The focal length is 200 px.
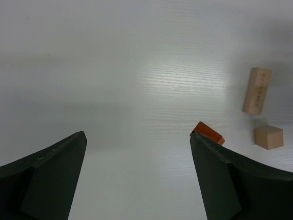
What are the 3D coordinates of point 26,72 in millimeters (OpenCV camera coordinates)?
(-165, -52, 273)

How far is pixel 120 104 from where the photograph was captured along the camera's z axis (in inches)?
11.81

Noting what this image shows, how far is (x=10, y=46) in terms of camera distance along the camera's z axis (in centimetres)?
26.5

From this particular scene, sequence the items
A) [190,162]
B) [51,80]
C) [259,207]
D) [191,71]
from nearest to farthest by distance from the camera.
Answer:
[259,207] < [51,80] < [191,71] < [190,162]

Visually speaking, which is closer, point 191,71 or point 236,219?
point 236,219

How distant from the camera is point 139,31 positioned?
0.943 ft

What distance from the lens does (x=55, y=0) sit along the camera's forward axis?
0.265 meters

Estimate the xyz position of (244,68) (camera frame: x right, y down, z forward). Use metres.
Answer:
(0.159, -0.067, 0.322)

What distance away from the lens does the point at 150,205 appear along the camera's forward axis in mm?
335

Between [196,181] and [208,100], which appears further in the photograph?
[196,181]

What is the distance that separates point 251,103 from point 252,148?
8.5 centimetres

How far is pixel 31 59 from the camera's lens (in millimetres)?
272

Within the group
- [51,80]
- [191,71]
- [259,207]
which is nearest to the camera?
[259,207]

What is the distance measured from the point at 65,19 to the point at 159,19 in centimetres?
13.0

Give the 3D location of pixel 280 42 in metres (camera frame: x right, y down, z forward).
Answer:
(0.219, -0.110, 0.324)

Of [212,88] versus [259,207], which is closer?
[259,207]

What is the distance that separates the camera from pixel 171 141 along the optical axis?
1.059ft

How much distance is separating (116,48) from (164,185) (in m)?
0.232

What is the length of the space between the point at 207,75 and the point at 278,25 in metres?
0.142

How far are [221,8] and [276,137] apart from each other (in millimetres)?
221

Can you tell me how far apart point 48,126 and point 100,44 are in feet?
0.461

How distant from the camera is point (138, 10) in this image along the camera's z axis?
0.927 ft

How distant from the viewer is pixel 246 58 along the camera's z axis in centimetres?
31.9
